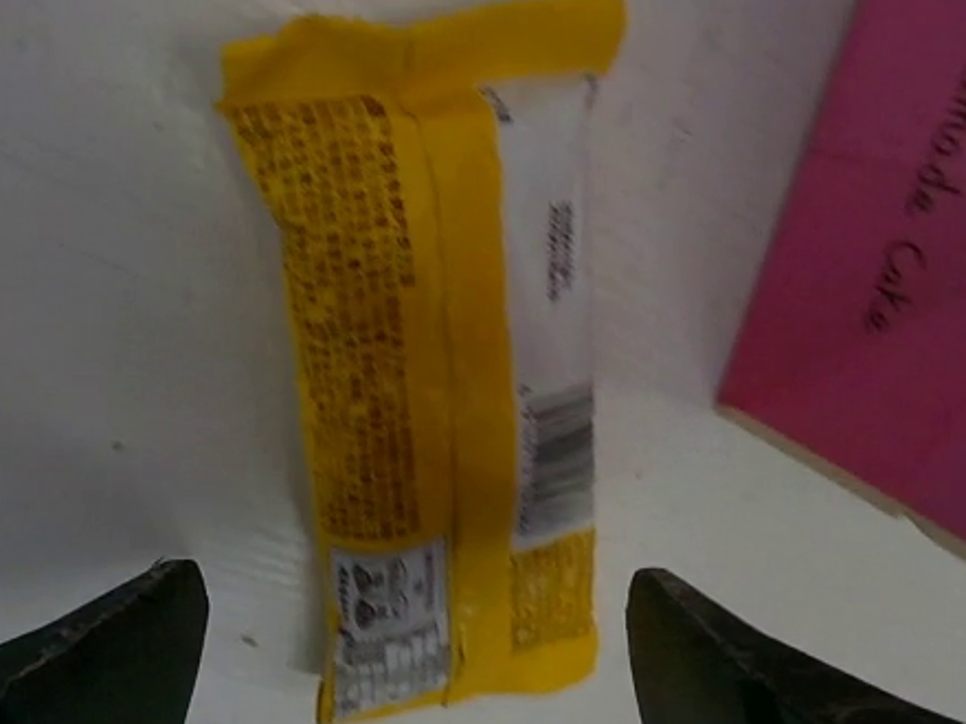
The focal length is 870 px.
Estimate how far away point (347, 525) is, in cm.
14.7
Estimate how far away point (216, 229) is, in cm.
14.0
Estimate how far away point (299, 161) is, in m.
0.124
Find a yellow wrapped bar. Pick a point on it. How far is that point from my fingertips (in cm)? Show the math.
Where the fingertips would meet: at (411, 586), depth ≈ 14.9 cm
Yellow wrapped bar: at (437, 349), depth ≈ 13.7 cm
Forward = object depth - fingertip depth = 13.7 - 14.9 = -1.2 cm
Right of the fingertips ≈ 0.5 cm
Down from the fingertips ≈ -3.9 cm
Total distance = √(forward² + right² + down²) = √((-1.2)² + 0.5² + (-3.9)²) = 4.1 cm
